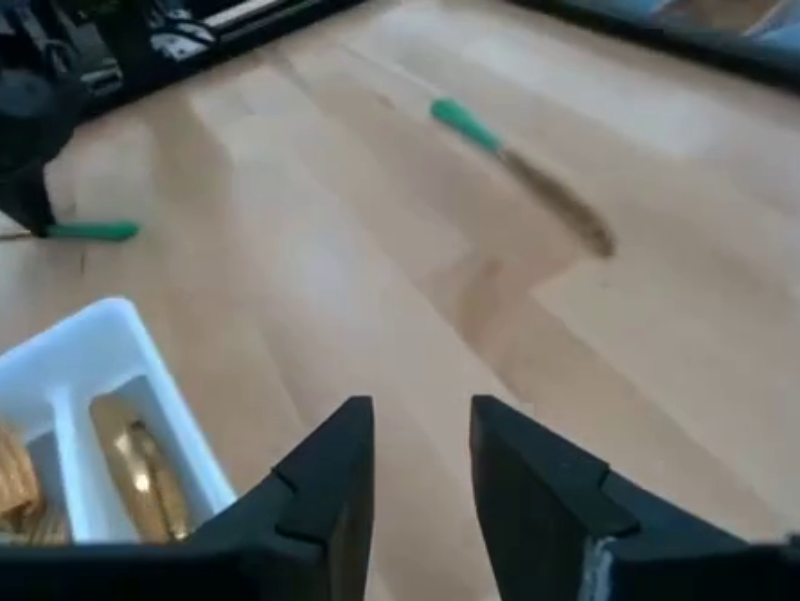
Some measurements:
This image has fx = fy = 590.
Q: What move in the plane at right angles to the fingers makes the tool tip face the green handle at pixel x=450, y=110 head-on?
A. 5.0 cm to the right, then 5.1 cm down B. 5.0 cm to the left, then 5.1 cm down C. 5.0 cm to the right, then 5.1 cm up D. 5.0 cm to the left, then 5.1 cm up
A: C
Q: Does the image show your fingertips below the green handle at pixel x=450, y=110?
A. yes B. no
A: A
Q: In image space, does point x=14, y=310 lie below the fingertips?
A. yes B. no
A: B
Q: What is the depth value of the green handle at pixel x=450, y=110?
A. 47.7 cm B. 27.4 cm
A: A
